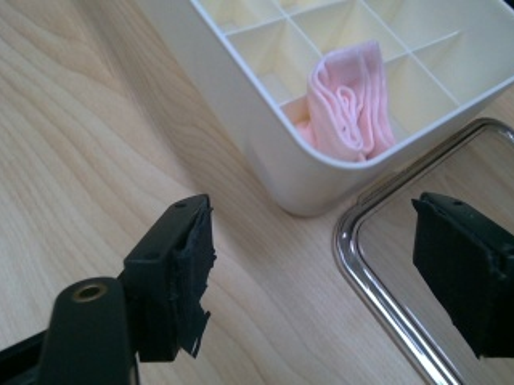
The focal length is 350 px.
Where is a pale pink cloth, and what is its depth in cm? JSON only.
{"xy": [346, 130], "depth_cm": 17.1}
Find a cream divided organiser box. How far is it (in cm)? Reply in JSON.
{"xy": [249, 45], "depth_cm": 22.2}
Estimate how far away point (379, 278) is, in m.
0.21
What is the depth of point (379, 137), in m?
0.19
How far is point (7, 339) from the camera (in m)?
0.16
